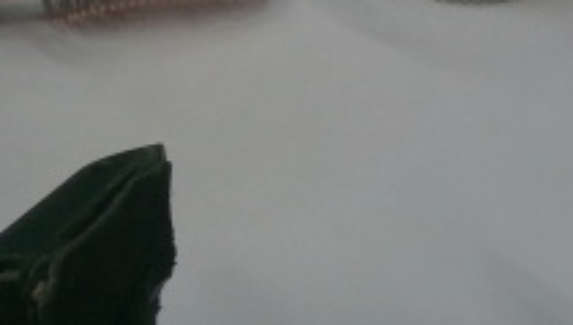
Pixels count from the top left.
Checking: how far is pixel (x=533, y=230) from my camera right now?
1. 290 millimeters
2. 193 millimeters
2. 193 millimeters
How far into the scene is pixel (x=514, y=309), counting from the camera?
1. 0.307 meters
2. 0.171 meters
2. 0.171 meters
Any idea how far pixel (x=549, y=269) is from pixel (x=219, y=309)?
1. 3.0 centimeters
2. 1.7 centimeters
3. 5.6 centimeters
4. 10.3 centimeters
4. 10.3 centimeters
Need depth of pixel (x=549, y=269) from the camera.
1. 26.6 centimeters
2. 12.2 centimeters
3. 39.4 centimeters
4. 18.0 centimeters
4. 18.0 centimeters
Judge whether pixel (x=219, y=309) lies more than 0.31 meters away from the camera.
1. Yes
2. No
2. No
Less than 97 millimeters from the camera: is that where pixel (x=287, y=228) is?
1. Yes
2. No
2. No
